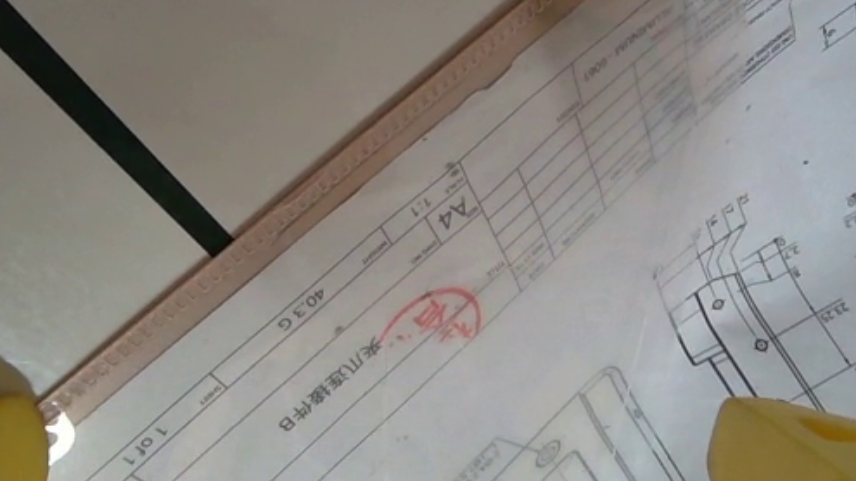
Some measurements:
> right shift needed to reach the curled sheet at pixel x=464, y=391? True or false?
true
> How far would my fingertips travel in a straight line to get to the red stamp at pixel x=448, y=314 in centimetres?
4.0
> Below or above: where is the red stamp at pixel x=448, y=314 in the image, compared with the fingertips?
above
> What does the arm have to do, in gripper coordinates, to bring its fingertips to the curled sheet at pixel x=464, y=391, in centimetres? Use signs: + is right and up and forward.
1.9, -3.1, 3.9
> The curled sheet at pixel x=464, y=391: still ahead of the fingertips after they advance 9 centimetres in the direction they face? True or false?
false
